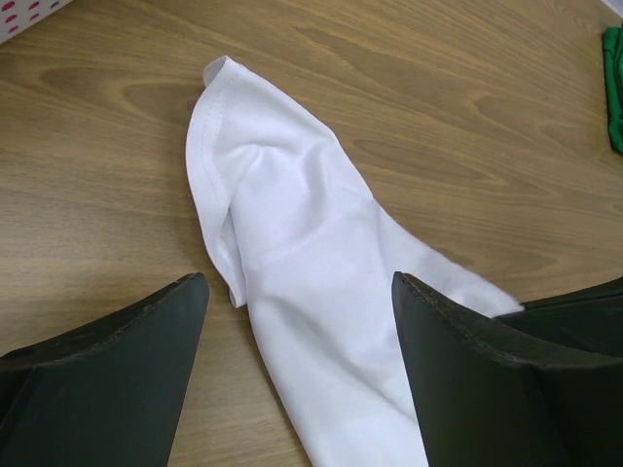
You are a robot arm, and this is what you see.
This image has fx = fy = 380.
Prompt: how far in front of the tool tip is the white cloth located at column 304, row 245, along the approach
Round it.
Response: 2 in.

